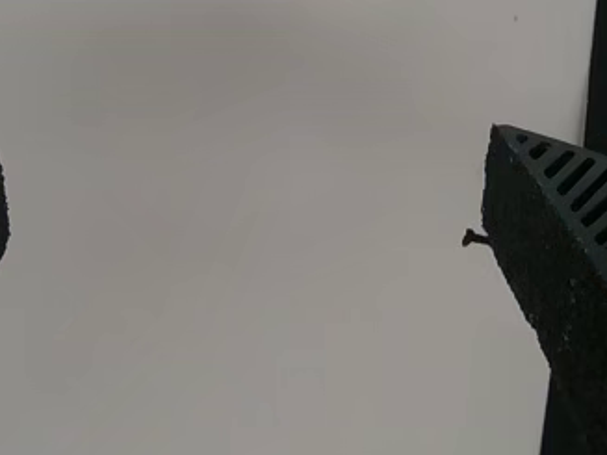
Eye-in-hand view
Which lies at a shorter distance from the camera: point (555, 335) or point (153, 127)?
point (555, 335)
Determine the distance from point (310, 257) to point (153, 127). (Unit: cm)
approx. 9.0cm
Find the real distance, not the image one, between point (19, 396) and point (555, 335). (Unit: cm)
approx. 23.6cm
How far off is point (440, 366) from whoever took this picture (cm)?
approx. 28.3cm
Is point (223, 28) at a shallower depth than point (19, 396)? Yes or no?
no
